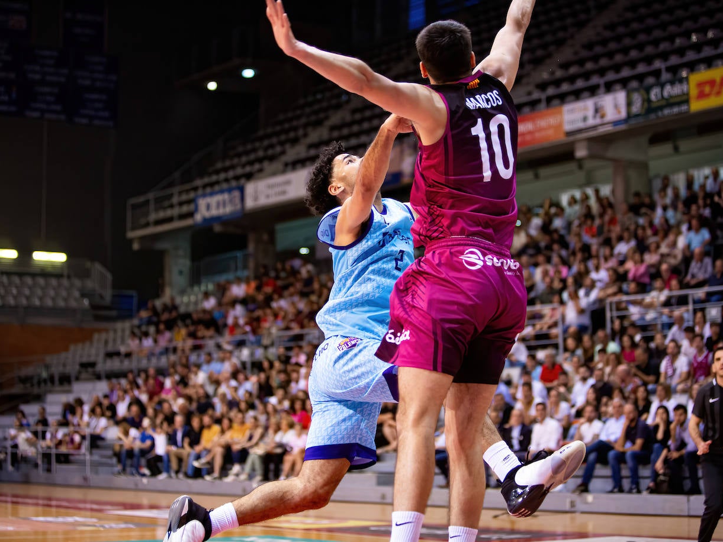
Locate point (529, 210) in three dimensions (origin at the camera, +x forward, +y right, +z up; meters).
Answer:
(18.51, 3.28, 1.19)

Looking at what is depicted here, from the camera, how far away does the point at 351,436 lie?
15.1ft

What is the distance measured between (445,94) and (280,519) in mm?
8038

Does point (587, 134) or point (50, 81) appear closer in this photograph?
point (587, 134)

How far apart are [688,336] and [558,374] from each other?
1.86 m

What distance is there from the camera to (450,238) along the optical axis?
3771 mm

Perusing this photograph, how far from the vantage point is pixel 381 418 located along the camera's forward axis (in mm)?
13329

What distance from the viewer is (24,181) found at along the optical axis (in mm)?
29361

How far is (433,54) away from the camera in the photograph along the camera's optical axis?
3.80m

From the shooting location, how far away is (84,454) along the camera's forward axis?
63.7 ft

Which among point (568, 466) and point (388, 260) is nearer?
point (568, 466)

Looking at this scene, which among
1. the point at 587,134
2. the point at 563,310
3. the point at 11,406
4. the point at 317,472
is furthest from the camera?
the point at 11,406

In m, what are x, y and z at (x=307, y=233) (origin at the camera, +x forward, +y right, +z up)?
(26.54, -1.53, 1.06)

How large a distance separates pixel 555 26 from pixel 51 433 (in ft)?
47.9

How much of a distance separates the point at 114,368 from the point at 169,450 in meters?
7.36

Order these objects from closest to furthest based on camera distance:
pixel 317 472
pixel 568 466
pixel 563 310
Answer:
1. pixel 568 466
2. pixel 317 472
3. pixel 563 310

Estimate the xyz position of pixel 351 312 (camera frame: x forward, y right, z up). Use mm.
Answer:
(4723, -50, -206)

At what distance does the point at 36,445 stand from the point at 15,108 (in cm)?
1174

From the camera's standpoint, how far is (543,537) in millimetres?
8255

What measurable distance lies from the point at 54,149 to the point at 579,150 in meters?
18.6

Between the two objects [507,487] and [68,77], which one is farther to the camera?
[68,77]

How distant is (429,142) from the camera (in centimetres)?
377

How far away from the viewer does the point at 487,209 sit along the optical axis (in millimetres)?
3808
